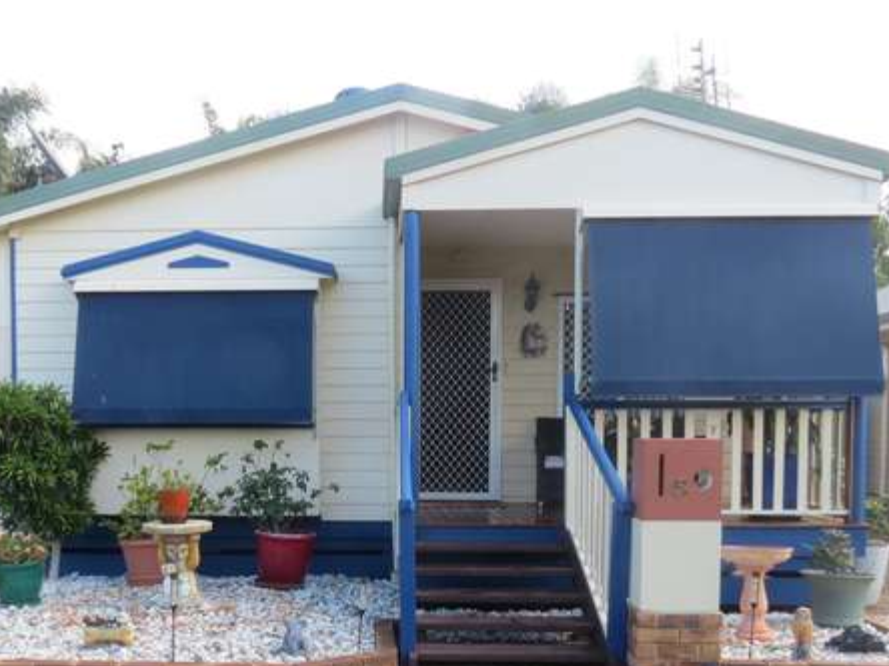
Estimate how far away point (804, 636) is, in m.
6.19
